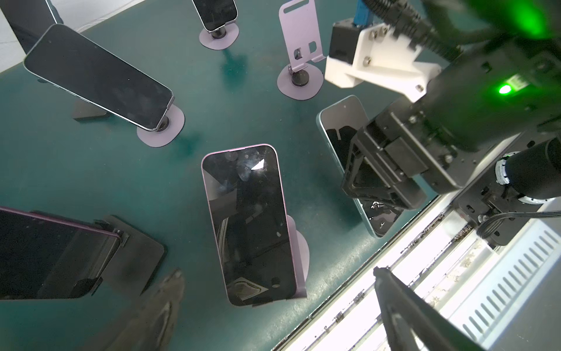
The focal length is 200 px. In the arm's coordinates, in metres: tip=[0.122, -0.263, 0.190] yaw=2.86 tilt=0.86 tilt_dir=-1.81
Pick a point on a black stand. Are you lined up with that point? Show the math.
Black stand: at (136, 249)
Where the gripper would land if lowered straight down: (281, 269)
Offset right in the image ≈ -0.206 m
Offset up in the image ≈ 0.021 m
Image right, in the arm's axes = (cos(yaw), sin(yaw)) = (cos(2.86), sin(2.86)) = (-0.961, 0.278)
Image up, in the arm's axes = (-sin(yaw), cos(yaw)) = (-0.278, -0.961)
Move = offset right * image right + offset up * image up = -0.206 * (-0.961, 0.278) + 0.021 * (-0.278, -0.961) = (0.192, -0.077) m
New position = tip + move = (0.122, -0.263) + (0.192, -0.077) = (0.314, -0.340) m
Length of the move = sqrt(0.192^2 + (-0.077)^2) = 0.207 m
Lined up (within 0.02 m)? 0.207 >= 0.02, so no
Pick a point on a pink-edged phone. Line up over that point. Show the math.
Pink-edged phone: at (248, 218)
Where the gripper would land if lowered straight down: (281, 269)
Offset right in the image ≈ -0.030 m
Offset up in the image ≈ 0.041 m
Image right, in the arm's axes = (cos(yaw), sin(yaw)) = (cos(2.86), sin(2.86)) = (-0.961, 0.278)
Image up, in the arm's axes = (-sin(yaw), cos(yaw)) = (-0.278, -0.961)
Move = offset right * image right + offset up * image up = -0.030 * (-0.961, 0.278) + 0.041 * (-0.278, -0.961) = (0.017, -0.048) m
New position = tip + move = (0.122, -0.263) + (0.017, -0.048) = (0.139, -0.311) m
Length of the move = sqrt(0.017^2 + (-0.048)^2) = 0.051 m
Already lined up (within 0.02 m)? 0.051 >= 0.02, so no
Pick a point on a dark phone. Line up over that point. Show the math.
Dark phone: at (45, 252)
Where the gripper would land if lowered straight down: (281, 269)
Offset right in the image ≈ -0.232 m
Offset up in the image ≈ 0.015 m
Image right, in the arm's axes = (cos(yaw), sin(yaw)) = (cos(2.86), sin(2.86)) = (-0.961, 0.278)
Image up, in the arm's axes = (-sin(yaw), cos(yaw)) = (-0.278, -0.961)
Move = offset right * image right + offset up * image up = -0.232 * (-0.961, 0.278) + 0.015 * (-0.278, -0.961) = (0.219, -0.079) m
New position = tip + move = (0.122, -0.263) + (0.219, -0.079) = (0.341, -0.342) m
Length of the move = sqrt(0.219^2 + (-0.079)^2) = 0.233 m
Already lined up (within 0.02 m)? 0.233 >= 0.02, so no
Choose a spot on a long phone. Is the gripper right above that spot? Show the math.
Long phone: at (97, 76)
Where the gripper would land if lowered straight down: (281, 269)
Offset right in the image ≈ -0.240 m
Offset up in the image ≈ 0.218 m
Image right, in the arm's axes = (cos(yaw), sin(yaw)) = (cos(2.86), sin(2.86)) = (-0.961, 0.278)
Image up, in the arm's axes = (-sin(yaw), cos(yaw)) = (-0.278, -0.961)
Move = offset right * image right + offset up * image up = -0.240 * (-0.961, 0.278) + 0.218 * (-0.278, -0.961) = (0.170, -0.276) m
New position = tip + move = (0.122, -0.263) + (0.170, -0.276) = (0.292, -0.539) m
Length of the move = sqrt(0.170^2 + (-0.276)^2) = 0.324 m
Lined up (within 0.02 m)? 0.324 >= 0.02, so no
